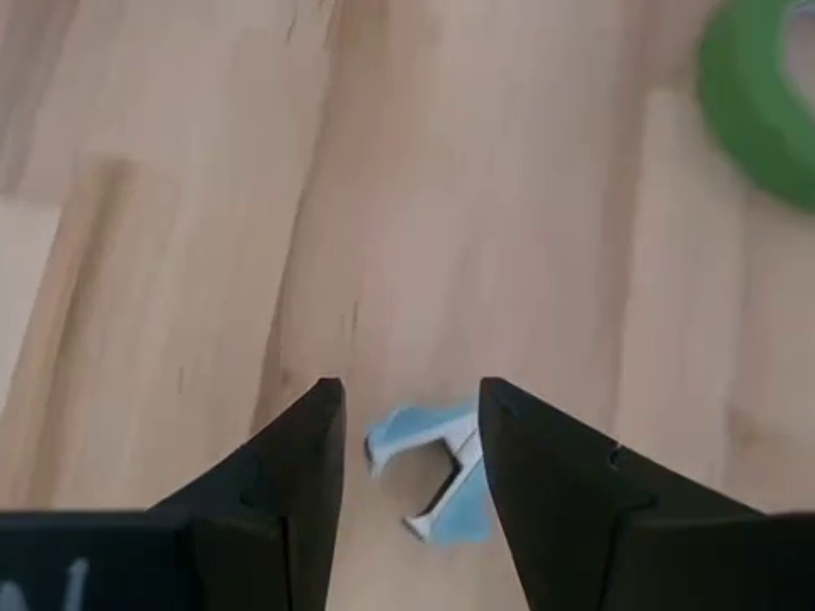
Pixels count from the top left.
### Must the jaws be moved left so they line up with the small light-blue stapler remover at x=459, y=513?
no

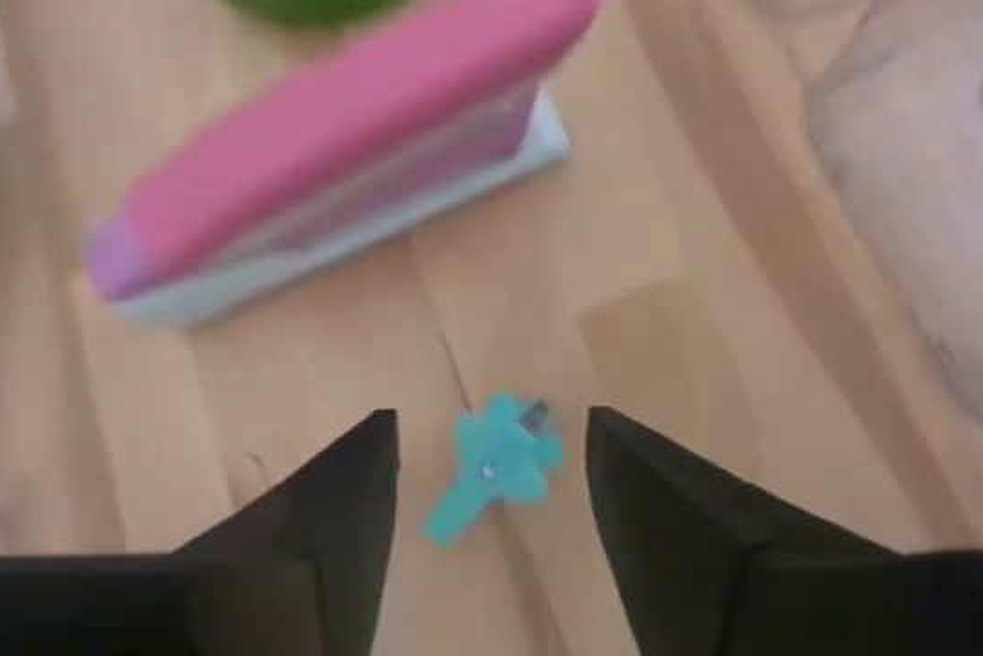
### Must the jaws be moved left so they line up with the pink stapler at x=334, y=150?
yes

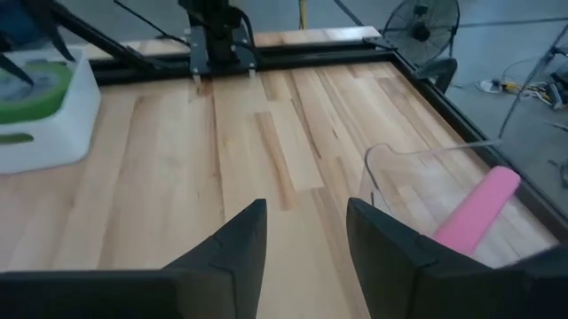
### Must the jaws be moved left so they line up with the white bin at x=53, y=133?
yes

